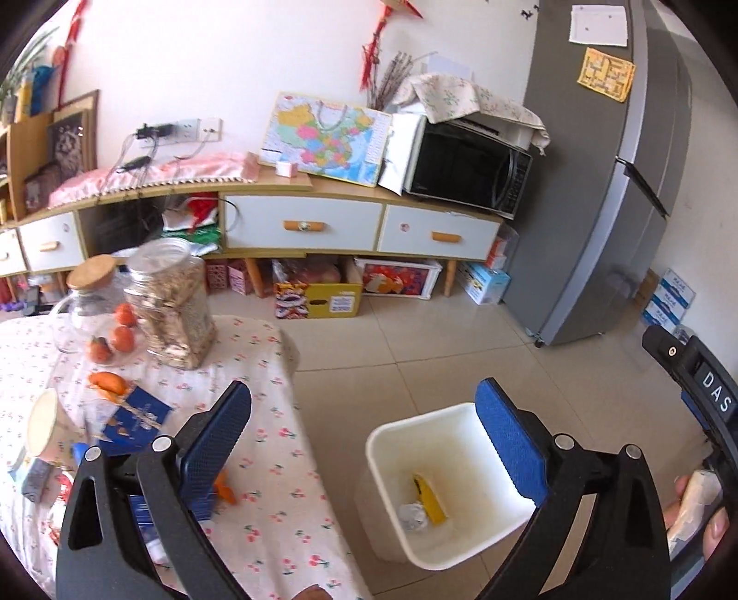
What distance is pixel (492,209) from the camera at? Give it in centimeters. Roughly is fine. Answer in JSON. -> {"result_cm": 89}
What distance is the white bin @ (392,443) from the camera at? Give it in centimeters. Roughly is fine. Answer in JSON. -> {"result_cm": 39}
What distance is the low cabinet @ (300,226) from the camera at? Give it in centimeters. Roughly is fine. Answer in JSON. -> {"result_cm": 80}
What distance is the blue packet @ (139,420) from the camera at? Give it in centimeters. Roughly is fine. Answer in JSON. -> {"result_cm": 21}
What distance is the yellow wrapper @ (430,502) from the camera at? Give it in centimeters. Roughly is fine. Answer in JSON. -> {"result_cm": 47}
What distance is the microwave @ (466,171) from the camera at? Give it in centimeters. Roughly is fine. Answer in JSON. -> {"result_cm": 78}
